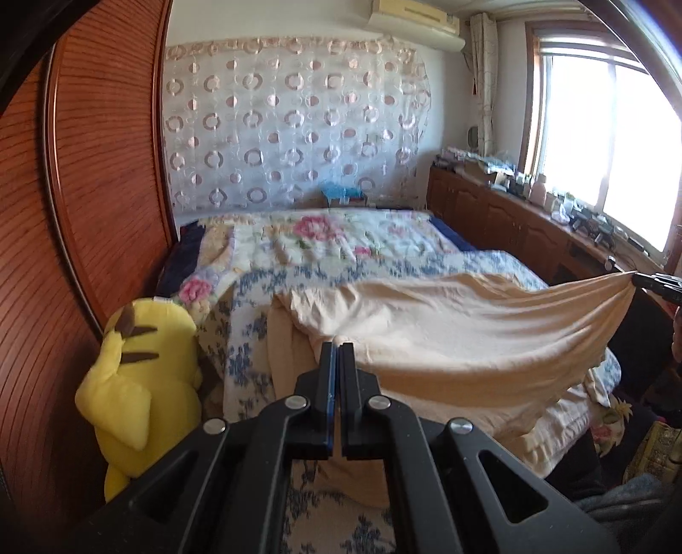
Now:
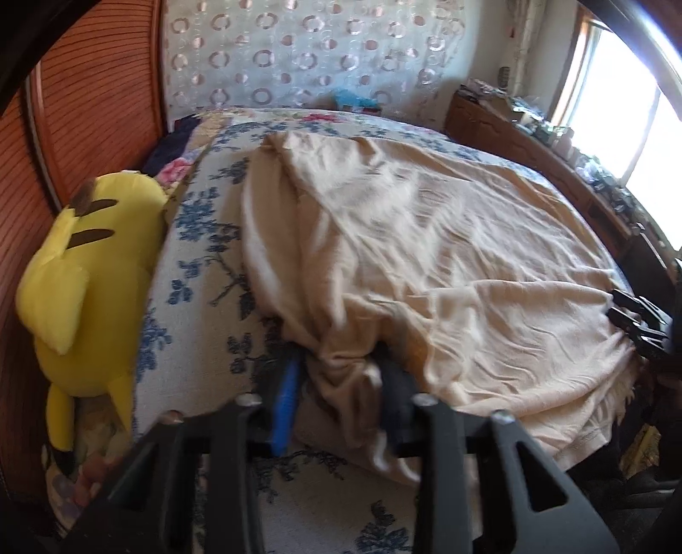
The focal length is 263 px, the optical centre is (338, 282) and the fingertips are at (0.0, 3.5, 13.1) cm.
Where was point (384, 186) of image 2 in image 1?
[362, 326]
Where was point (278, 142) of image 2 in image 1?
[285, 302]
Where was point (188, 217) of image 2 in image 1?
[235, 368]
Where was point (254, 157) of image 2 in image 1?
[269, 314]
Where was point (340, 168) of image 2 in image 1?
[330, 317]
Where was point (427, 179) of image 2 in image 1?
[393, 311]
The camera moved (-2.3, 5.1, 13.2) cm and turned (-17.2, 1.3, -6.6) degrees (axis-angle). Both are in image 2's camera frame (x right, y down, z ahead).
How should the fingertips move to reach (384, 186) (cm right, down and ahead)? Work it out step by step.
Same point in image 1: (362, 326)
Lens distortion: too large to triangulate
Depth ≈ 22.0 cm
Right of the camera ≈ 4.0 cm
Down from the camera ≈ -8.6 cm
From the fingertips = (right, down, depth) - fingertips = (4.0, -8.6, 22.0) - (0.0, 3.5, 13.1) = (4.0, -12.1, 8.9) cm
Between the fingers? no
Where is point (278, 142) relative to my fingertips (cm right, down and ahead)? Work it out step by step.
Same point in image 1: (285, 302)
Lens distortion: too large to triangulate
Depth ≈ 23.8 cm
Right of the camera ≈ -6.2 cm
Down from the camera ≈ -14.5 cm
From the fingertips = (right, down, depth) - fingertips = (-6.2, -14.5, 23.8) - (0.0, 3.5, 13.1) = (-6.2, -18.0, 10.7) cm
Between the fingers? no
